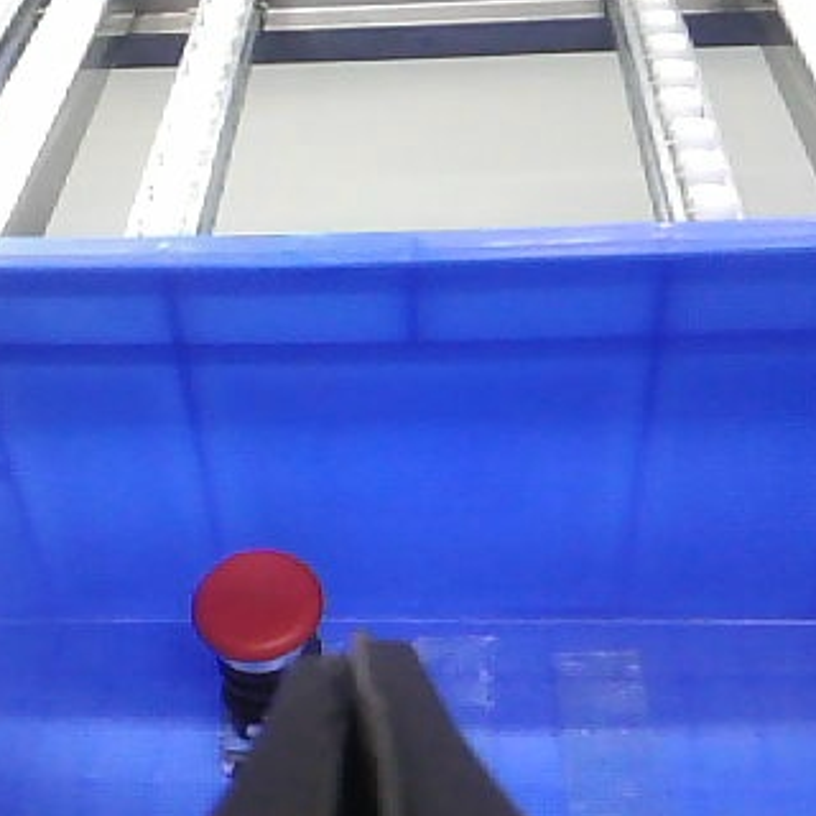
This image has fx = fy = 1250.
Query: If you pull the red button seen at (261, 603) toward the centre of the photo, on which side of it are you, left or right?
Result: Right
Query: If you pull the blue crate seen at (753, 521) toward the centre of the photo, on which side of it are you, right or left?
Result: Left
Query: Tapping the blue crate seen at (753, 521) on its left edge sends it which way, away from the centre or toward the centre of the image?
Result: Away from the centre
